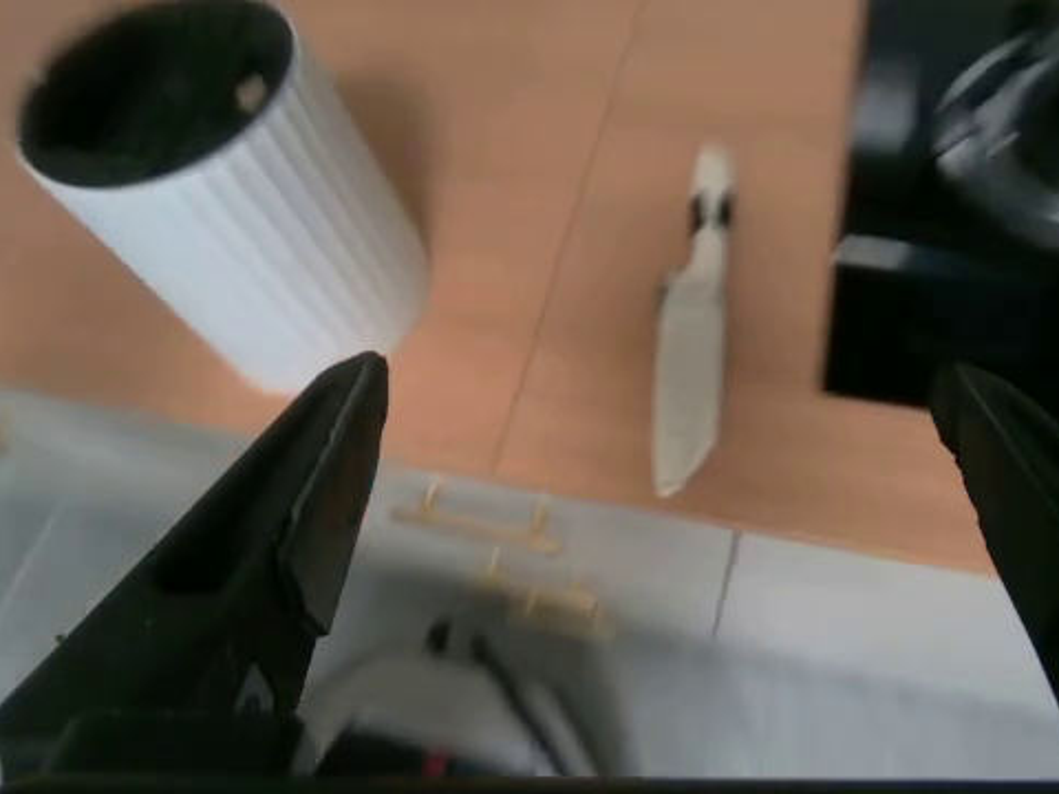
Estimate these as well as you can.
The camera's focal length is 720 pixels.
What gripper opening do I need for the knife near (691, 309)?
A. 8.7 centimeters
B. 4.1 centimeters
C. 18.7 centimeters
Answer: B. 4.1 centimeters
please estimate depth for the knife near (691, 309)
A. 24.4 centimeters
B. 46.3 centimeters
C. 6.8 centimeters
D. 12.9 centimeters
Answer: B. 46.3 centimeters
